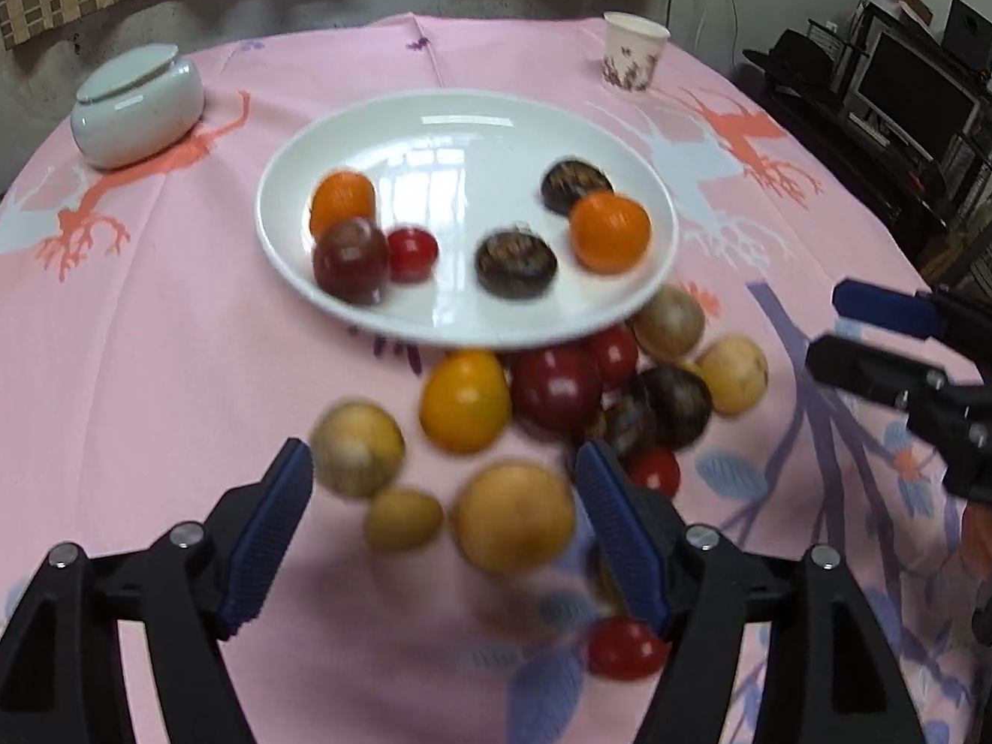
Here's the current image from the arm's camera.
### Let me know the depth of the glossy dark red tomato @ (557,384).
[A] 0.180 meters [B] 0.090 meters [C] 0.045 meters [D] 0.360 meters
[A] 0.180 meters

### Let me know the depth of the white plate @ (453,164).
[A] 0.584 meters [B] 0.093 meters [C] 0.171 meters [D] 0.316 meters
[D] 0.316 meters

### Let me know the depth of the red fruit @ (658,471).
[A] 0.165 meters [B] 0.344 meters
[A] 0.165 meters

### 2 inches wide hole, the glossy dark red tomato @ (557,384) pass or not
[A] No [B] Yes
[B] Yes

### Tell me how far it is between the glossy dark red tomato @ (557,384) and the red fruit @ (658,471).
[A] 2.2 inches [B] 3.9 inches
[A] 2.2 inches

